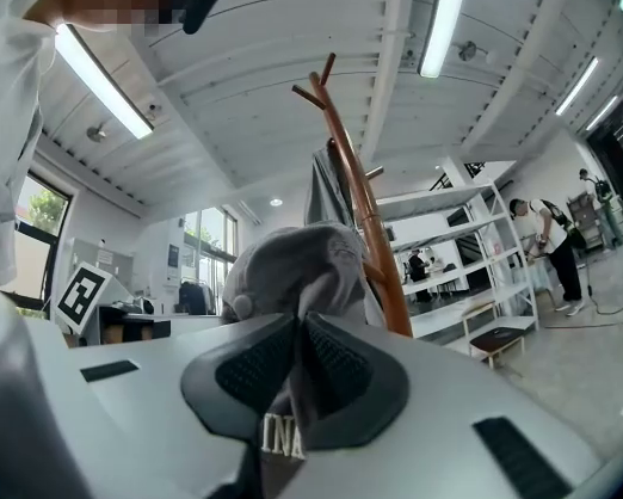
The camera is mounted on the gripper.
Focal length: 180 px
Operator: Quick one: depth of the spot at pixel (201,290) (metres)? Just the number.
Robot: 3.71
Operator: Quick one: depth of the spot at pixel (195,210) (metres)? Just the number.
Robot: 2.53
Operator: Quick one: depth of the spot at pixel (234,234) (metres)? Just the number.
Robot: 5.02
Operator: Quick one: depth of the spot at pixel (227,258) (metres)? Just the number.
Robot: 5.02
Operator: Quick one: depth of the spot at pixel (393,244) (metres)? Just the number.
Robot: 1.60
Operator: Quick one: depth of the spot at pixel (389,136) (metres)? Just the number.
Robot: 2.07
